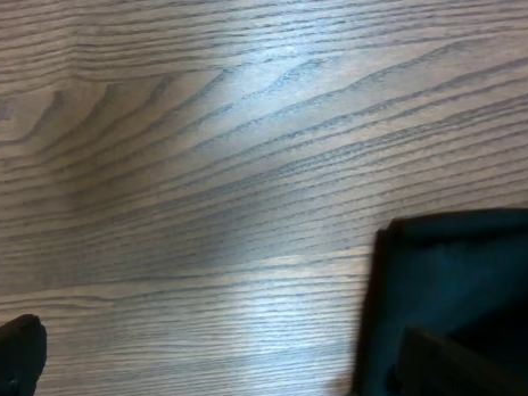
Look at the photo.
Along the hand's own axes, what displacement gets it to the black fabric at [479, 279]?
Right: 6.7 inches, then down: 3.1 inches, then forward: 5.0 inches
